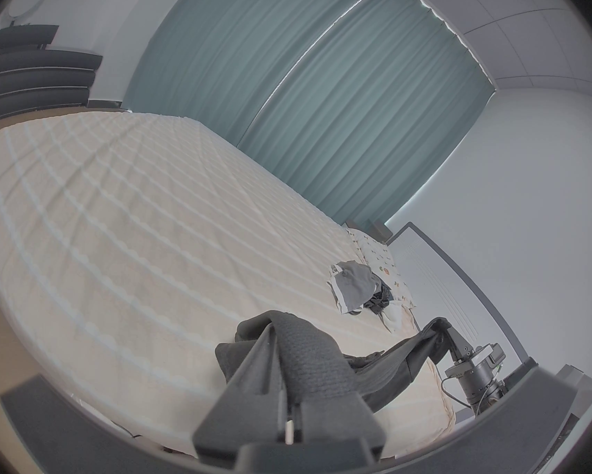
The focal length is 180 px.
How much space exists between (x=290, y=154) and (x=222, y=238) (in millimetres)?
1367

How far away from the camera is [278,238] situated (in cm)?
67.3

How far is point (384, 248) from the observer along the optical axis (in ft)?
4.895

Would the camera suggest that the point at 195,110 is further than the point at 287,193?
Yes

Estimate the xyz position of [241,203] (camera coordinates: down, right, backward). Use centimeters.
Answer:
(-13.1, -21.3, -67.5)

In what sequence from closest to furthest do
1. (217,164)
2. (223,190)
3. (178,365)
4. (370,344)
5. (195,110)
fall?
(178,365), (370,344), (223,190), (217,164), (195,110)

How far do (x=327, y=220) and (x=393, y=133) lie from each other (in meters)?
1.093

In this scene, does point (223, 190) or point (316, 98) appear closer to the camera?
point (223, 190)

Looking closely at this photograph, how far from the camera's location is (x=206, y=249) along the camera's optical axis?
39.9 cm

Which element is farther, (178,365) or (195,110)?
(195,110)

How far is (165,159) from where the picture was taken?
0.524 m

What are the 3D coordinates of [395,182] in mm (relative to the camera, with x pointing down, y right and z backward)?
(-551, 1032, -1666)

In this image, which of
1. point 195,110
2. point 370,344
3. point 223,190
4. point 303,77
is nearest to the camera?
point 370,344

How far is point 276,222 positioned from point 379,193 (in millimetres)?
1409

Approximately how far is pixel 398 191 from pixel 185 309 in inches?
79.21

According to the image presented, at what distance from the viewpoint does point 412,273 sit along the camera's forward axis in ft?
3.931

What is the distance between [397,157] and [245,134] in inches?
58.40

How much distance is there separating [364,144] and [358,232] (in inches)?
32.67

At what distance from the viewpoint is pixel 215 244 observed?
43.3 centimetres

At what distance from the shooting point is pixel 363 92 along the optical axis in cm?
126.9

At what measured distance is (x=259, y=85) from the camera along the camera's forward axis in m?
1.274

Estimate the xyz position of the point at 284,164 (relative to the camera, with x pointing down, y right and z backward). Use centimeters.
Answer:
(-69.0, -10.2, -163.3)

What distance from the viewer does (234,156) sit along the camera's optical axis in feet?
3.449
